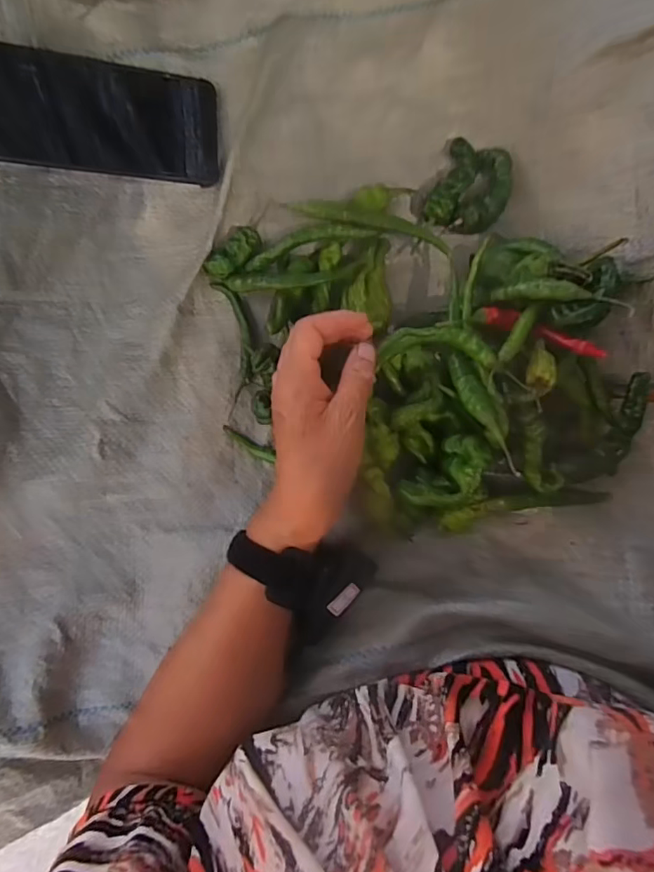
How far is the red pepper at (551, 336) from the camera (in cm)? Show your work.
Edge pixels: (480, 311), (605, 352)
True size ≈ 9.0 cm
Apparent size = sqrt((605 - 480)^2 + (352 - 311)^2) = 132 px
Focal length ≈ 530 px
Depth = focal length * true size / apparent size = 530 * 9.0 / 132 = 36.1 cm
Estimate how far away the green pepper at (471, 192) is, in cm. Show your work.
Edge pixels: (493, 147), (455, 234)
True size ≈ 7.3 cm
Apparent size = sqrt((493 - 455)^2 + (234 - 147)^2) = 95 px
Depth = focal length * true size / apparent size = 530 * 7.3 / 95 = 40.7 cm
